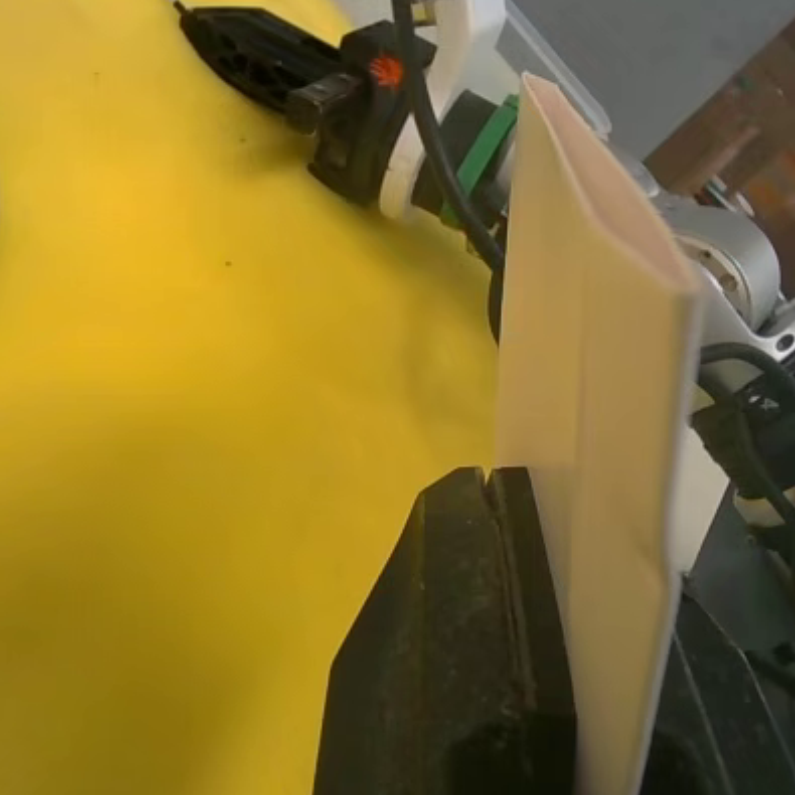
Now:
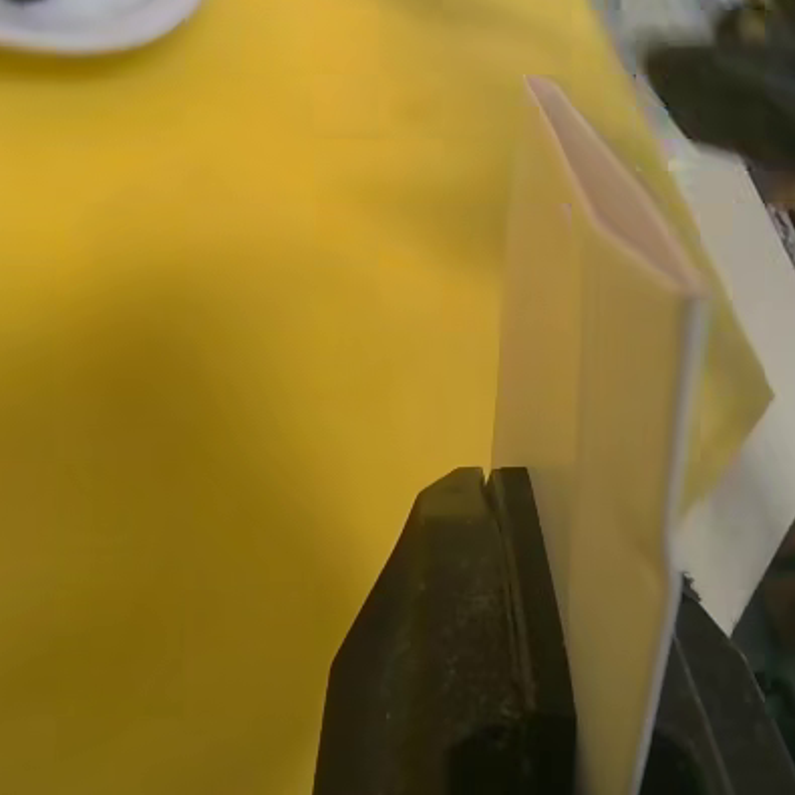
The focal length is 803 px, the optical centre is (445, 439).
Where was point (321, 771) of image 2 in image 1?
on the gripper
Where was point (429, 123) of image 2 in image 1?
[251, 267]
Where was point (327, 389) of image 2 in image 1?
[181, 550]
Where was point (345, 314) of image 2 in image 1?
[190, 475]
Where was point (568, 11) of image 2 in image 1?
hidden
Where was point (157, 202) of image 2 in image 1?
out of view
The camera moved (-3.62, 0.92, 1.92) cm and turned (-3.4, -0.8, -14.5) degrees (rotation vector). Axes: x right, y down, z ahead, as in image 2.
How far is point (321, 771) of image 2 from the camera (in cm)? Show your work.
In image 1: it moves with the camera, so can't triangulate
Depth ≈ 5.6 cm
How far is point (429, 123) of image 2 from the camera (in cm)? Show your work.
In image 1: (251, 267)
Lens distortion: small
With the camera's turn undone = (251, 267) rotated by (3.4, 0.8, 14.5) degrees = (316, 175)
Parallax in x = 316 - 429 = -113 px
Pixels from centre = 316 - 445 = -129 px
Depth = (focal length × move right - pixels from centre × move ahead) / parallax = (803 × (-3.62) - (-129) × 1.92) / (-113) = (-2906.86 - (-247.68)) / (-113) = -2659.18 / (-113) = 23.5 cm
